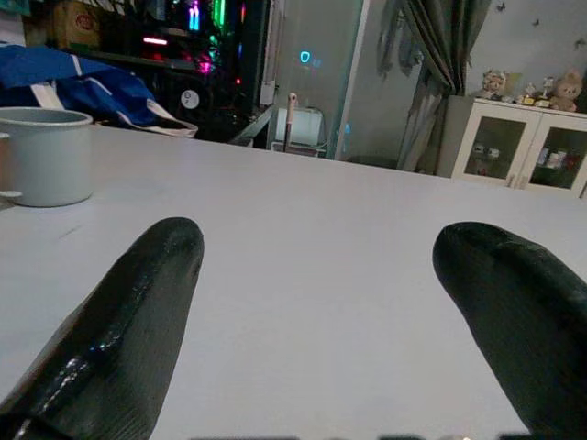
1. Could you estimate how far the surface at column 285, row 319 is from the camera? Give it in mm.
234mm.
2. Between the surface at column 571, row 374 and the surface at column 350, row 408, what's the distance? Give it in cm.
13.5cm.
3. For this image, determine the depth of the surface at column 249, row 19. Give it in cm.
113.1cm.
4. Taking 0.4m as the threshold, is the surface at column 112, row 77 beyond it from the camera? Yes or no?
Yes.
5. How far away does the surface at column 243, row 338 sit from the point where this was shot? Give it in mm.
212mm.
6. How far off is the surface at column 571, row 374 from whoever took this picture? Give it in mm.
61mm.
